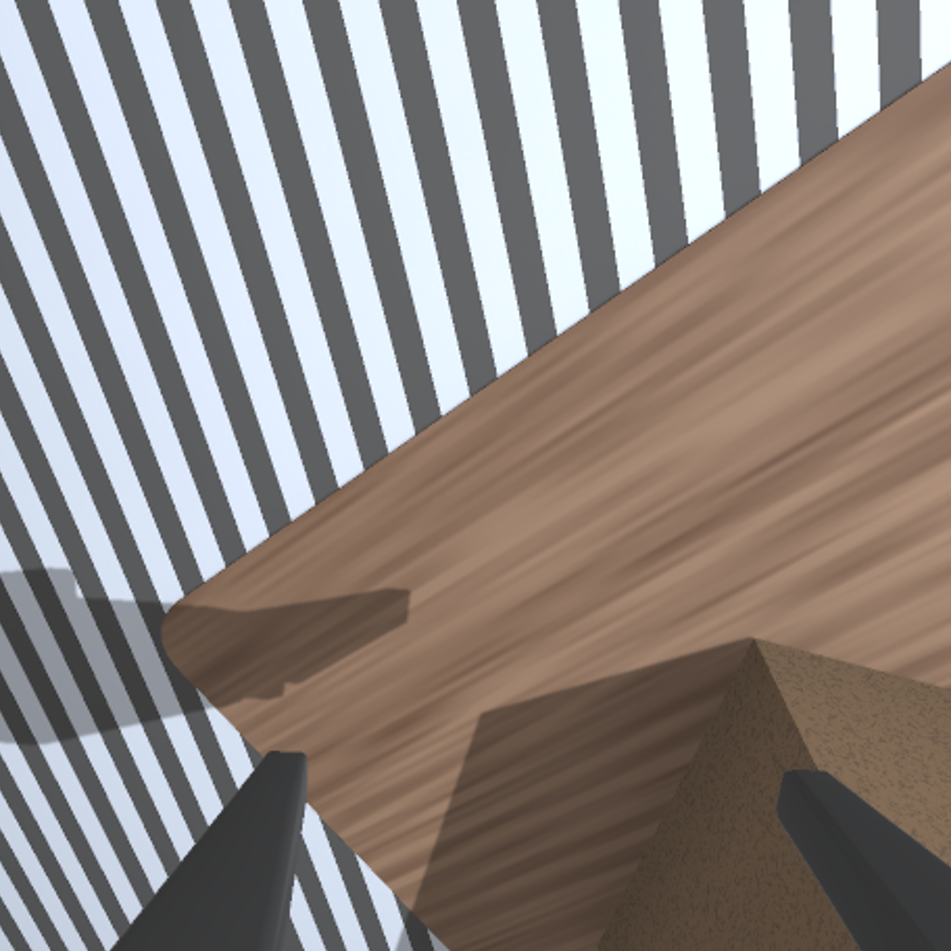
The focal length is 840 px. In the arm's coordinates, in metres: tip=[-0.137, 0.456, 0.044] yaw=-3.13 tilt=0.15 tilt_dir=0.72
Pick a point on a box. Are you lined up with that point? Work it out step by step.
Box: at (743, 872)
Going straight down, the gripper lands at: (525, 517)
Gap right in the picture ≈ 0.048 m
Gap up in the picture ≈ -0.059 m
Picture right, in the arm's axes = (cos(yaw), sin(yaw)) = (cos(-3.13), sin(-3.13)) = (-1.000, -0.012)
Picture up, in the arm's axes = (-sin(yaw), cos(yaw)) = (0.012, -1.000)
Move = gap right × picture right + gap up × picture up = 0.048 × (-1.000, -0.012) + (-0.059) × (0.012, -1.000) = (-0.049, 0.058) m
New position = tip + move = (-0.137, 0.456) + (-0.049, 0.058) = (-0.186, 0.514) m
Length of the move = √((-0.049)² + 0.058²) = 0.076 m
Lined up (within 0.02 m)? 0.076 ≥ 0.02, so no
